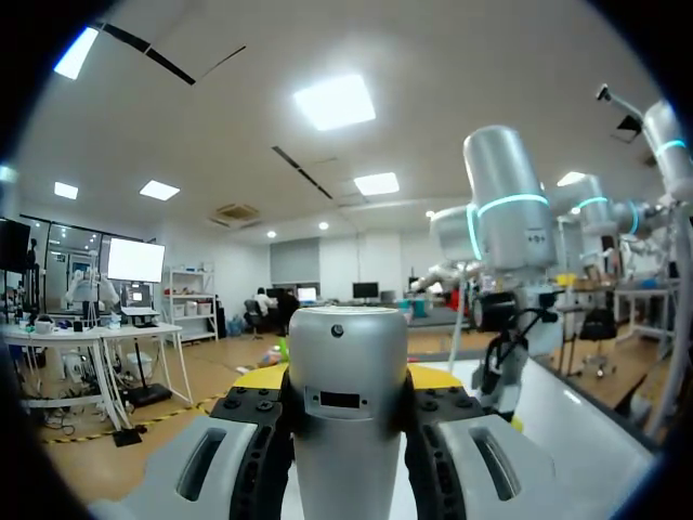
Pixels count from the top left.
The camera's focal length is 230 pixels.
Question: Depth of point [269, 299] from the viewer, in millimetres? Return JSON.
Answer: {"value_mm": 5119}

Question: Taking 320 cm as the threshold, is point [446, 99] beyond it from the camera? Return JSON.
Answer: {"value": false}

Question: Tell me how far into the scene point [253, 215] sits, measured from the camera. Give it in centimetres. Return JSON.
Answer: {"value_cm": 424.5}

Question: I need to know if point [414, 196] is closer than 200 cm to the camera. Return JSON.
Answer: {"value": false}

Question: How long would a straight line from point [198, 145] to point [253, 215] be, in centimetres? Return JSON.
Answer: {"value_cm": 237.5}

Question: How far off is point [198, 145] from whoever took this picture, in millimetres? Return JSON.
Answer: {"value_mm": 1904}

